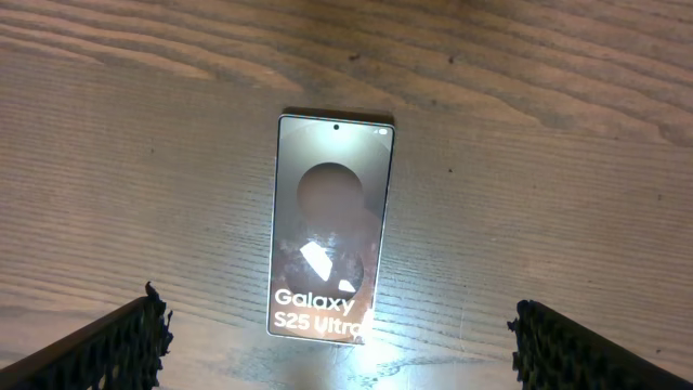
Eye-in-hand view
> Can you tell me the distance from the gripper's fingers to the phone @ x=336, y=144, in cm?
Approximately 15.0 cm.
